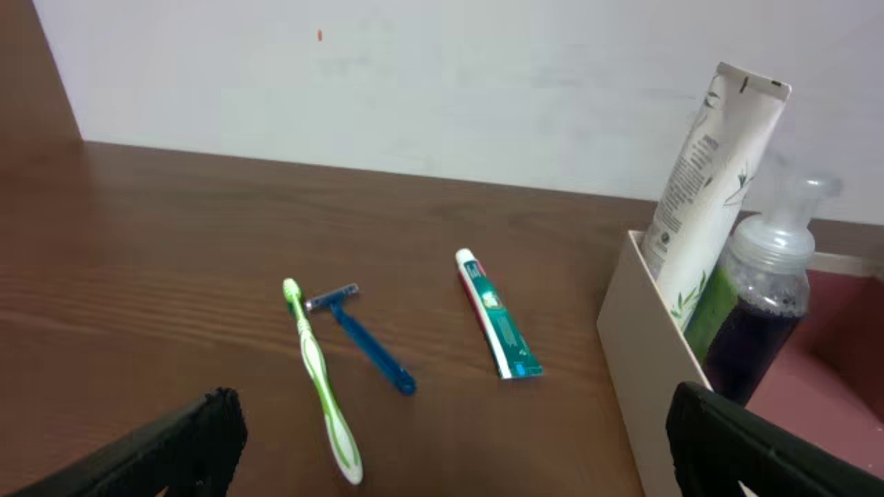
<question>To start with the leftmost of the two items in the image, which should the arm pick up, the toothpaste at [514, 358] or the bottle at [750, 312]?
A. the toothpaste B. the bottle</question>
<answer>A</answer>
<question>Pulling the white leaf-printed tube to centre it in the picture: is the trailing edge its right or left side?
A. left B. right</question>
<answer>B</answer>
<question>To check whether a tray fits between them, you run a ruler from the white leaf-printed tube toward the toothpaste. Which way in the picture does it point, right or left?
A. left B. right</question>
<answer>A</answer>
